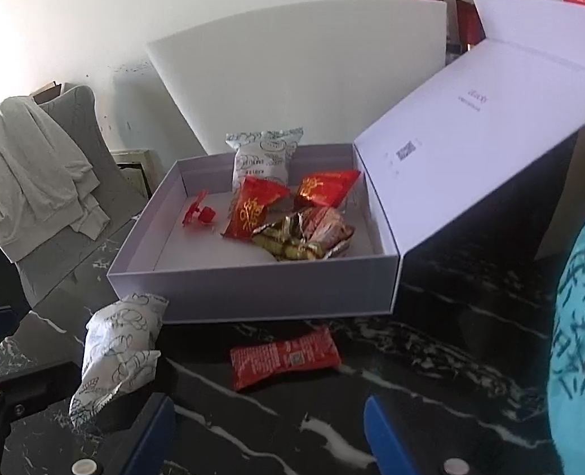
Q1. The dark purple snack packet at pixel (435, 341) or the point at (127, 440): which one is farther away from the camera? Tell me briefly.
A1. The camera can't see the dark purple snack packet from here.

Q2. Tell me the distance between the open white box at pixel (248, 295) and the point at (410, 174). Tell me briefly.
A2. 164 mm

